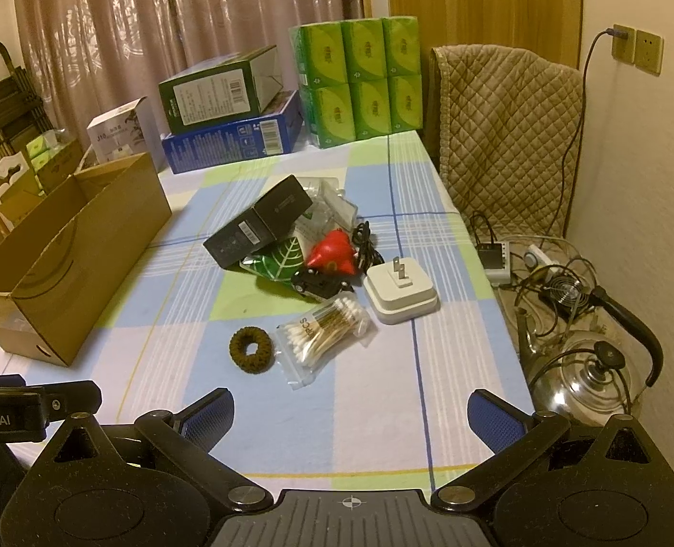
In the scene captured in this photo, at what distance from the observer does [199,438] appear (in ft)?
0.304

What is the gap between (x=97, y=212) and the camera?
0.407 metres

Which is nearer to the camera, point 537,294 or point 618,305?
point 618,305

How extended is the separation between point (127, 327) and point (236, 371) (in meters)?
0.183

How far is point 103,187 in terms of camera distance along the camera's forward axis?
0.559 m

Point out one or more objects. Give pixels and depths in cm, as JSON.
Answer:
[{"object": "table", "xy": [400, 435], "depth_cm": 25.8}]

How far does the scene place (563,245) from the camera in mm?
877

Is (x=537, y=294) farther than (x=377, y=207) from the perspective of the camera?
Yes

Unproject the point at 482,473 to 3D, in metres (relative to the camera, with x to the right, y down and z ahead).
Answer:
(0.029, 0.039, 0.059)

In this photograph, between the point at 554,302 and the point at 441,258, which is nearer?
the point at 441,258

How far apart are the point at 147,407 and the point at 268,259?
205 mm

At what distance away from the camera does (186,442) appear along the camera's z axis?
0.236ft

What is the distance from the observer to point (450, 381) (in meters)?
0.288

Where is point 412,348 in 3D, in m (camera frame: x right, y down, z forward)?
(0.070, 0.069, 0.322)

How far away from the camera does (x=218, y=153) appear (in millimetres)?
703

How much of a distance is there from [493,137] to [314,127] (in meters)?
0.432

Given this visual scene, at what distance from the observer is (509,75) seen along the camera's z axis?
26.81 inches

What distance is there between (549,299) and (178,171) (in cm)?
89.1
